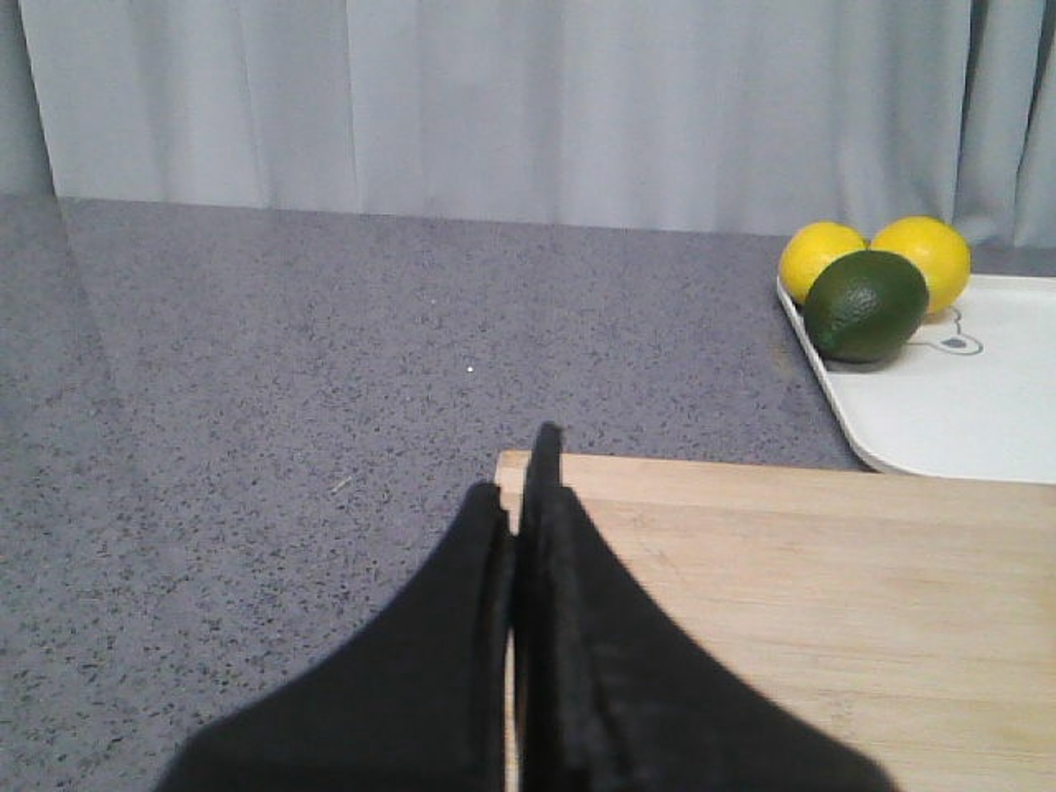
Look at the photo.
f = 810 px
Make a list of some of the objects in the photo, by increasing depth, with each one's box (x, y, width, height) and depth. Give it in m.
wooden cutting board: [563, 454, 493, 338], 0.311 m
white tray: [777, 276, 279, 207], 0.485 m
yellow lemon: [870, 216, 100, 98], 0.542 m
yellow lemon: [779, 221, 87, 84], 0.563 m

